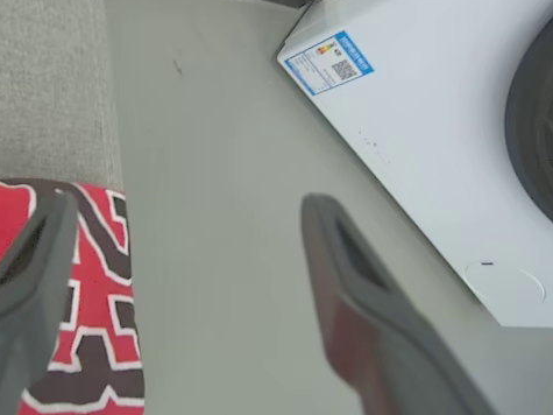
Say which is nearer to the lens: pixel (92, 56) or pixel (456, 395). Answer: Pixel (456, 395)
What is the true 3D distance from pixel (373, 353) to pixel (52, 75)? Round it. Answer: 20 cm
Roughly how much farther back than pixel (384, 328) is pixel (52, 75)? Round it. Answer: 14 cm
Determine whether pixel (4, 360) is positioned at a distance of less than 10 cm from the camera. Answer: Yes
